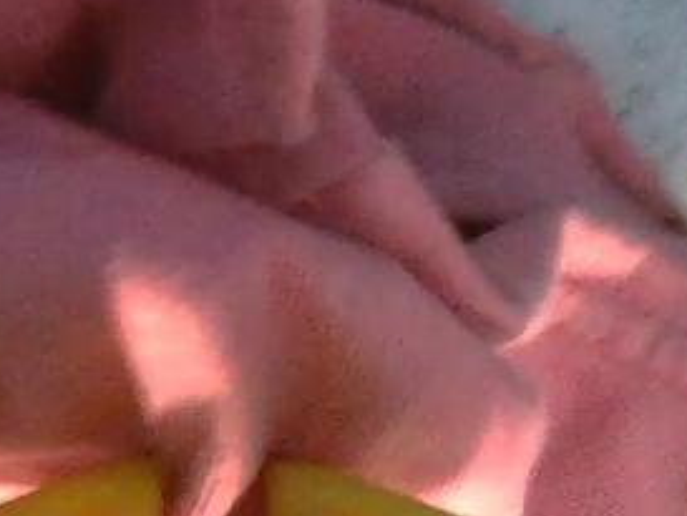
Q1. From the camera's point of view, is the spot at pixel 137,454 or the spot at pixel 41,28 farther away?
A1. the spot at pixel 41,28

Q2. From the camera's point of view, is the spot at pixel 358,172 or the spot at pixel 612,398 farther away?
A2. the spot at pixel 612,398

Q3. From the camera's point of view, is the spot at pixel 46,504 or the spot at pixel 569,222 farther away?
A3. the spot at pixel 569,222

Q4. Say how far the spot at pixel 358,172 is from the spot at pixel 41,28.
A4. 4.5 cm

